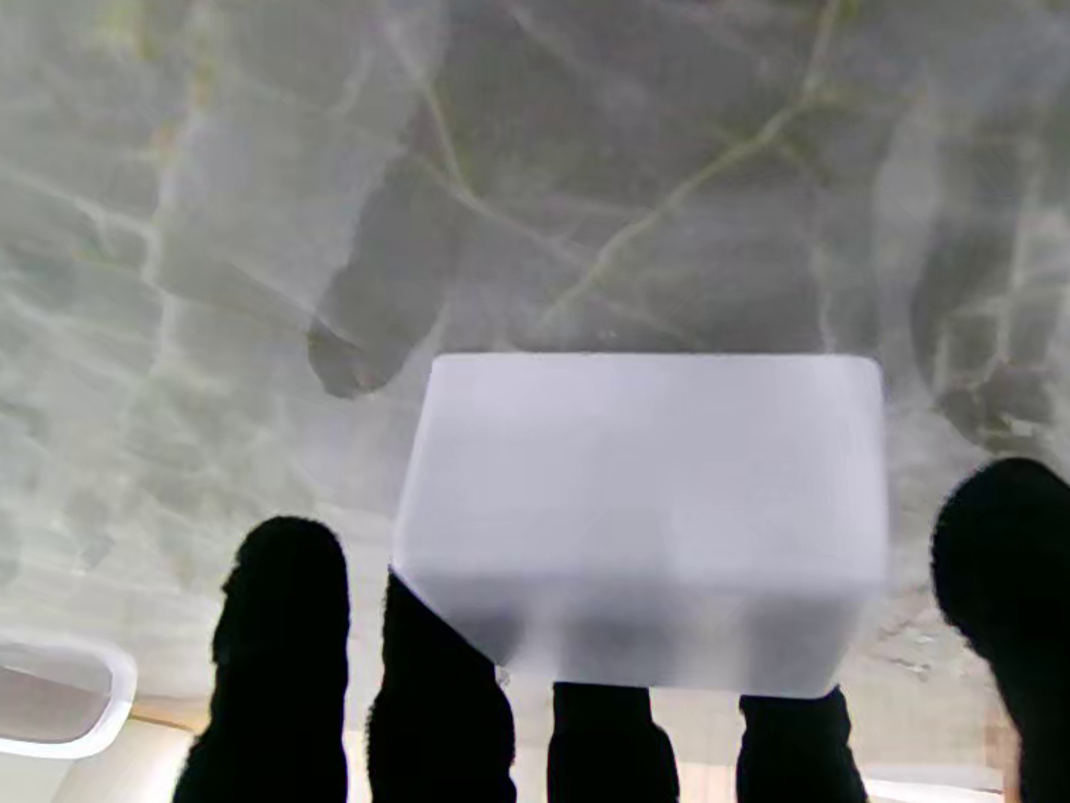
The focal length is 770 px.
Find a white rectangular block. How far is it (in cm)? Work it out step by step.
Pixel: (641, 526)
Edges: (397, 523), (887, 526)
Span in pixels = sqrt((887 - 397)**2 + (526 - 523)**2) = 490 px
Actual span ~ 5.3 cm
Distance from the camera = focal length * actual span / span in pixels = 770 * 5.3 / 490 = 8.3 cm
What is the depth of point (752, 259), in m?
0.079
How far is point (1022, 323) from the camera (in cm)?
8.3
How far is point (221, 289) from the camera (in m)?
0.092
